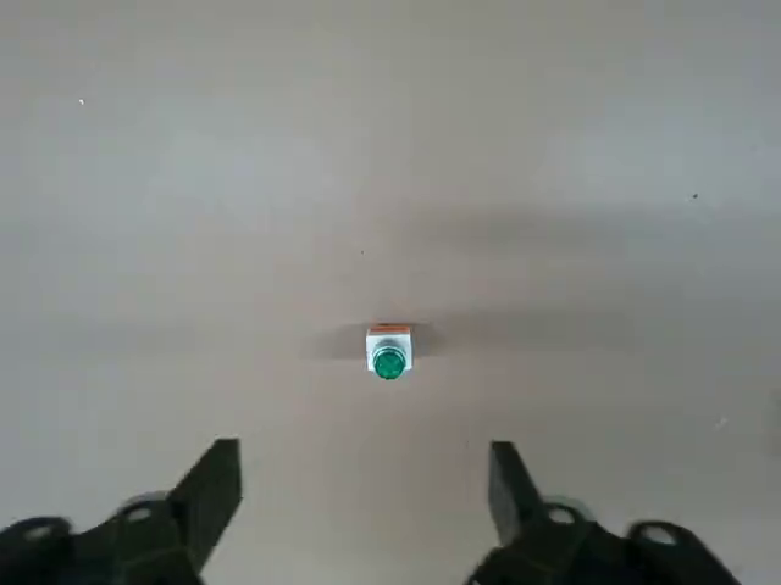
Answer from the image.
(1) Are my finger tips less than 100mm off from the green button switch? True or false?
Solution: false
